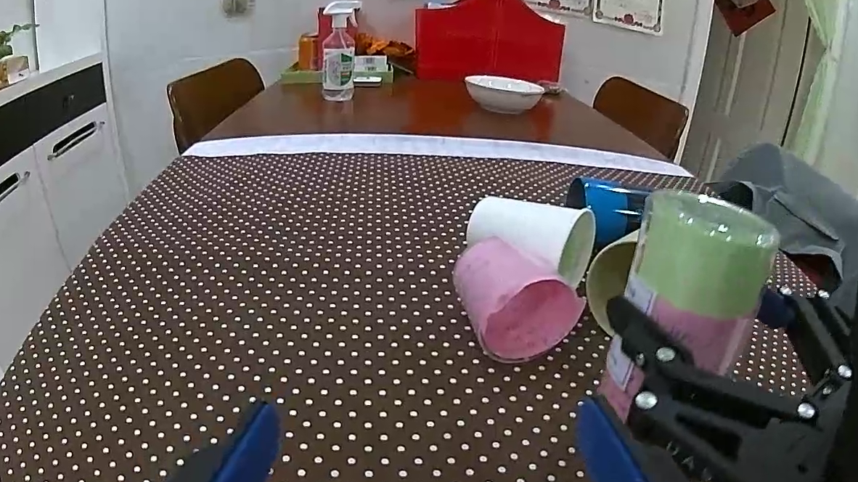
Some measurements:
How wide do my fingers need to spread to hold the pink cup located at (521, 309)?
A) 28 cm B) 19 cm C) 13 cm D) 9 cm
D)
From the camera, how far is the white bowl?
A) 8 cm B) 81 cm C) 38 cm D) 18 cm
B)
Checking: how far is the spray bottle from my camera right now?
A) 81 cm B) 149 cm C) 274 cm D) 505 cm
A)
